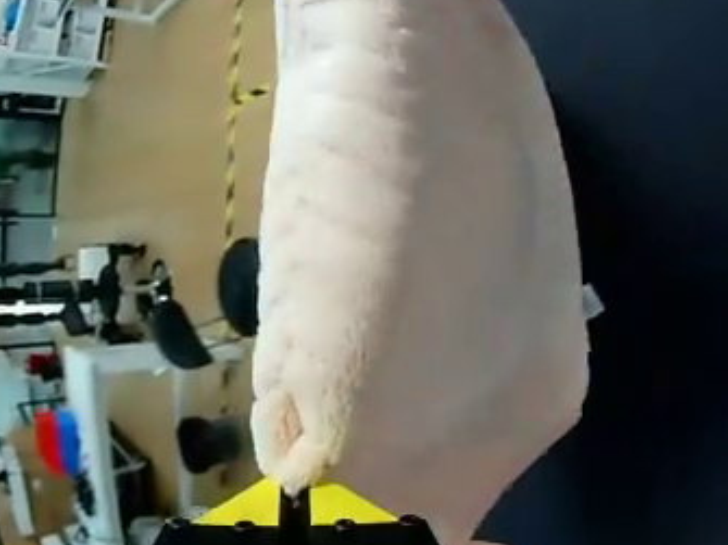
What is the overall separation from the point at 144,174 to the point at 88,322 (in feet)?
3.102

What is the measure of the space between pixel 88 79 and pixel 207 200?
235.7 centimetres

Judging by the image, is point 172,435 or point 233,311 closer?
point 233,311

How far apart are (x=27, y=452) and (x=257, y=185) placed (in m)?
1.760

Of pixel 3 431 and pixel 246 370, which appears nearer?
pixel 246 370

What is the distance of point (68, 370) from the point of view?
146.3cm

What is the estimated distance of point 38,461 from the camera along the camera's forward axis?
1696mm

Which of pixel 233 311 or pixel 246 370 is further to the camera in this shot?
pixel 246 370

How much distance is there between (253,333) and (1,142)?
3680 millimetres

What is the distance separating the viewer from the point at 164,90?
2.353 m

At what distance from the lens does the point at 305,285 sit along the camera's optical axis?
0.369 ft

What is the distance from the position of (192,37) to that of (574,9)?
2.354 metres

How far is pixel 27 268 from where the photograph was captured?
2059mm

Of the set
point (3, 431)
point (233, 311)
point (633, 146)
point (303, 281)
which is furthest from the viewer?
point (3, 431)

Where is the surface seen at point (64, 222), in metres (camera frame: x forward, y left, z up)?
(3.529, 2.691, 0.497)

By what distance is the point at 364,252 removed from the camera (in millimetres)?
111

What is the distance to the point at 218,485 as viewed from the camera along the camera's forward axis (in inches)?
70.42

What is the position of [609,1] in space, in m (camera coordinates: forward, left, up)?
(0.353, -0.257, 0.269)

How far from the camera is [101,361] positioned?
4.447 feet

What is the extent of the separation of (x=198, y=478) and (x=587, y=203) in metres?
2.032

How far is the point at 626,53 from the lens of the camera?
0.351 m

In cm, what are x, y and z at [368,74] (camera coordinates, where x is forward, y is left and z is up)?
(11.6, -0.3, 5.3)

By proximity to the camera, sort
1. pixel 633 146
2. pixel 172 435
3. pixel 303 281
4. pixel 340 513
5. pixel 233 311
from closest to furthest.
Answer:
pixel 340 513 < pixel 303 281 < pixel 633 146 < pixel 233 311 < pixel 172 435
